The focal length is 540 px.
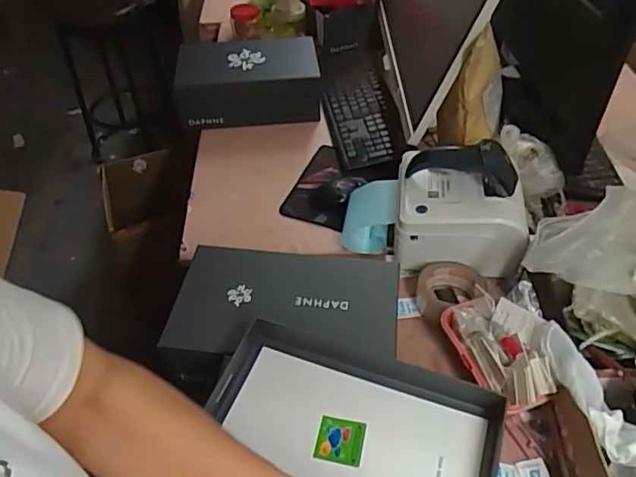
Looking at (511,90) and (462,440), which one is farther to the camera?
(511,90)

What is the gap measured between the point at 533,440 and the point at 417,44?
937 mm

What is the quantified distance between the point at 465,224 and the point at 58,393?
59.4cm

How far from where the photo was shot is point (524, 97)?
1019 millimetres

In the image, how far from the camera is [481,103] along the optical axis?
96.3 cm

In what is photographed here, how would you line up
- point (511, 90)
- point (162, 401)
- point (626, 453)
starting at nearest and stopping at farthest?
point (162, 401)
point (626, 453)
point (511, 90)

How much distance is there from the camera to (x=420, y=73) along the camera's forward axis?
129.9 cm

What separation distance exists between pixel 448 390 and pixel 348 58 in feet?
2.749

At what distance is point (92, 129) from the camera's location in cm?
202.3

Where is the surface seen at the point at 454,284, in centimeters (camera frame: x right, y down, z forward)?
(21.5, 7.2, 84.3)

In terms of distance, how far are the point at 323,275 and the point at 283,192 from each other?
315 mm

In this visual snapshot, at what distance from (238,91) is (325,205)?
0.292 m

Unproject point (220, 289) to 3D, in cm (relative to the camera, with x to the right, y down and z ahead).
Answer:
(-13.3, 6.9, 73.1)

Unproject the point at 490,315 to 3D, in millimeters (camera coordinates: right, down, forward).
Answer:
(233, 104, 726)

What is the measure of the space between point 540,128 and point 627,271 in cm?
44.0

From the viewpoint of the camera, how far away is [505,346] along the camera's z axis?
69.1 cm

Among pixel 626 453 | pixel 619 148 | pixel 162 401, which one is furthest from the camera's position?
pixel 619 148

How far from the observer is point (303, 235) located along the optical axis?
0.935 metres

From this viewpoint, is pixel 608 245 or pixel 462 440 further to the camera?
pixel 608 245

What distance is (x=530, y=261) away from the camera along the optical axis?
2.211ft

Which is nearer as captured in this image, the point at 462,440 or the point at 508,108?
the point at 462,440

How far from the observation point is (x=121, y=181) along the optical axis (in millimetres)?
1539

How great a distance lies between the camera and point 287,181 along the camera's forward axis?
1.042m
